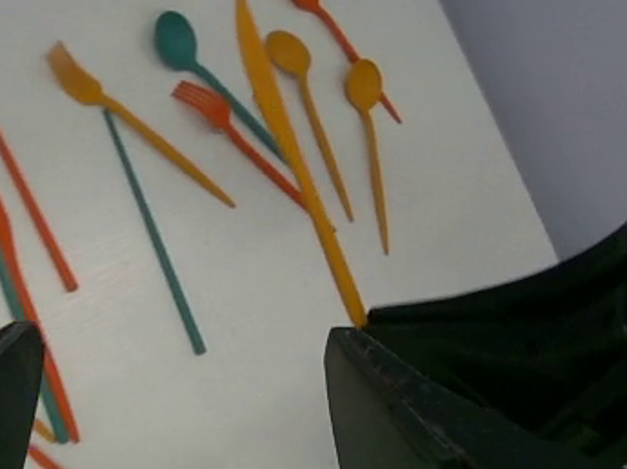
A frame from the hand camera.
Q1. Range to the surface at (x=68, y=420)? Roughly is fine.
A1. About 17 in.

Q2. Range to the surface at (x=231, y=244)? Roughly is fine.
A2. About 21 in.

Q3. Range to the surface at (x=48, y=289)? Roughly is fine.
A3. About 17 in.

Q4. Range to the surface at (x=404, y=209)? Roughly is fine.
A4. About 26 in.

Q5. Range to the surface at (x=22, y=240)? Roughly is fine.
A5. About 17 in.

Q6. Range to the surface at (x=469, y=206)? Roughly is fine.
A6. About 28 in.

